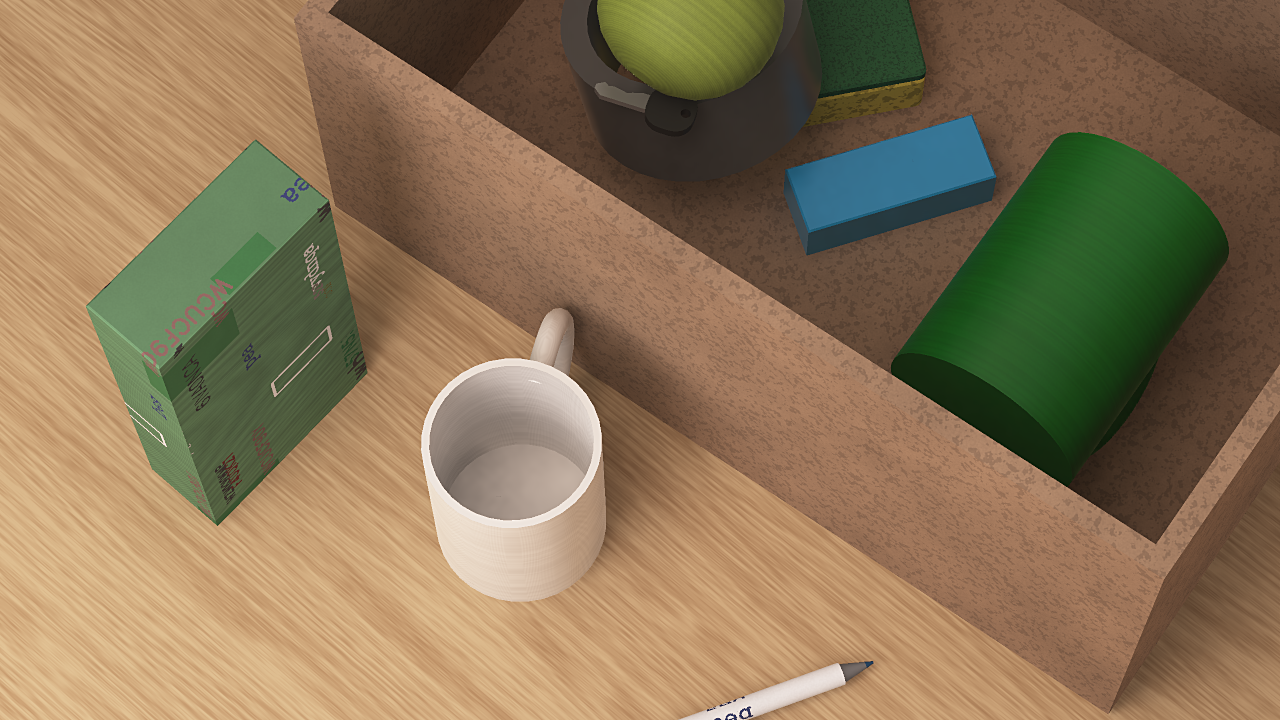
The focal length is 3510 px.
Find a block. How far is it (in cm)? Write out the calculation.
Position in the image: (889, 184)
Endpoints: (791, 214), (987, 155)
Span in the image = √((987 - 791)² + (214 - 155)²) = 205 px
Real span ≈ 8.4 cm
Depth = focal length · real span / span in the image = 3510 · 8.4 / 205 = 143.8 cm
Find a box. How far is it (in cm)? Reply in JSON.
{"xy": [233, 331], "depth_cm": 128.1}
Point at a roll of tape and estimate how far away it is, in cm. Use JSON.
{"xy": [719, 121], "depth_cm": 136.9}
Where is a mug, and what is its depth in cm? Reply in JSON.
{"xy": [518, 470], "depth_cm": 141.0}
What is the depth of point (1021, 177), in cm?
145.7
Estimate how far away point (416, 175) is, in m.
1.361
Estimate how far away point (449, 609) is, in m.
1.393
